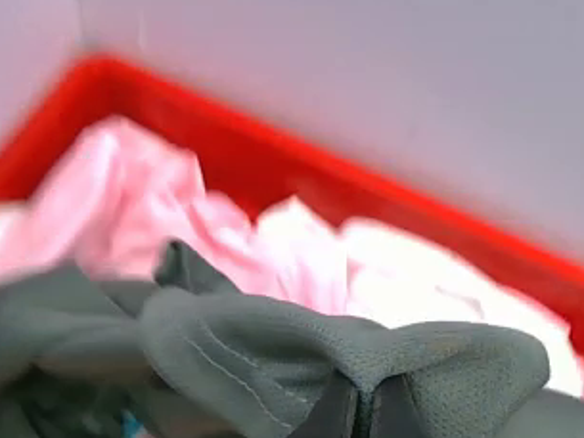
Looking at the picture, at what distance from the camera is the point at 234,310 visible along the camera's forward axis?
0.545ft

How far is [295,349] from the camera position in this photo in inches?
5.98

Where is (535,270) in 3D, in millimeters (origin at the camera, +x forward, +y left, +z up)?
(466, -156, -33)

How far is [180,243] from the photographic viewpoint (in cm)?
41.8

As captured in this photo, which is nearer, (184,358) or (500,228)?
(184,358)

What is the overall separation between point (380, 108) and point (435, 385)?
1.059ft

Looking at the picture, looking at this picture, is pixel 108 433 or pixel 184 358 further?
pixel 108 433

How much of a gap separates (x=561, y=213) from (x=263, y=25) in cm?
20.5

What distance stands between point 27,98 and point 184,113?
92 millimetres

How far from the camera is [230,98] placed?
496mm

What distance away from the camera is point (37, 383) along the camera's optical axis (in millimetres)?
392

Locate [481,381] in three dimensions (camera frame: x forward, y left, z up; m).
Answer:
(0.138, -0.036, -0.031)

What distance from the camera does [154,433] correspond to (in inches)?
15.49

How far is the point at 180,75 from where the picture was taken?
0.502 m

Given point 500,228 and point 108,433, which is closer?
point 108,433

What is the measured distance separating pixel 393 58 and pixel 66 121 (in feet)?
0.689

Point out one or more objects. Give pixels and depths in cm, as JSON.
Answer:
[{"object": "grey t-shirt", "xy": [263, 345], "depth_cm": 15.9}]

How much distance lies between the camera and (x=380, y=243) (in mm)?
489
